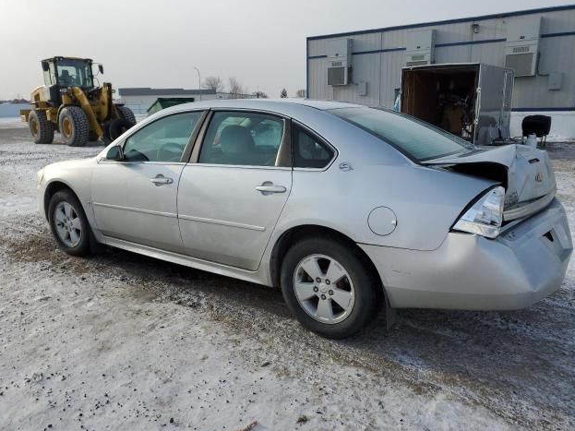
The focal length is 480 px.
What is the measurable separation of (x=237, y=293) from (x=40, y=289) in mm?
1663

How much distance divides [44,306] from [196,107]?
193 cm

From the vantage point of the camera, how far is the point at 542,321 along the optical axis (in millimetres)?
3388

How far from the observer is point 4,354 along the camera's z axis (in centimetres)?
302

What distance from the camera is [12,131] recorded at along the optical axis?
2807cm

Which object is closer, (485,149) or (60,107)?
(485,149)

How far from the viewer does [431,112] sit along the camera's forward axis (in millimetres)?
15339

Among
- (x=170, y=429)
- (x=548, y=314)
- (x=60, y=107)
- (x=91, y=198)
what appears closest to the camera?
(x=170, y=429)

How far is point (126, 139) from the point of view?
423 cm

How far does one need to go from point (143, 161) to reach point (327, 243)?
190 cm

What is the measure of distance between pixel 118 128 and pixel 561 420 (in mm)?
15937

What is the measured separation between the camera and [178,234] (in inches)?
148

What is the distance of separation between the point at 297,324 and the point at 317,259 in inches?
23.8

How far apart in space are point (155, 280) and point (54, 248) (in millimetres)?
1625

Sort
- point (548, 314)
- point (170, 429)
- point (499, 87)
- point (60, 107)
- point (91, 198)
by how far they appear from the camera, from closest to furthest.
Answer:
point (170, 429)
point (548, 314)
point (91, 198)
point (499, 87)
point (60, 107)

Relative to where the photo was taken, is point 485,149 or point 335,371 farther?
point 485,149

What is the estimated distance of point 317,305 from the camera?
313cm

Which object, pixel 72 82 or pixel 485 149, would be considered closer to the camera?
pixel 485 149

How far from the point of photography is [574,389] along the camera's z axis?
8.53 ft

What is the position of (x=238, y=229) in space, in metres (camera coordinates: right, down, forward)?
(-0.34, 0.10, 3.38)

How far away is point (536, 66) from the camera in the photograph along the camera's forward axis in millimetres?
17750

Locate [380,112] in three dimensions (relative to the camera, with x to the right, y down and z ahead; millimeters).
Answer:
(728, -807, 3787)

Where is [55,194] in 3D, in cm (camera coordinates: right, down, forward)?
(-229, -21, 480)
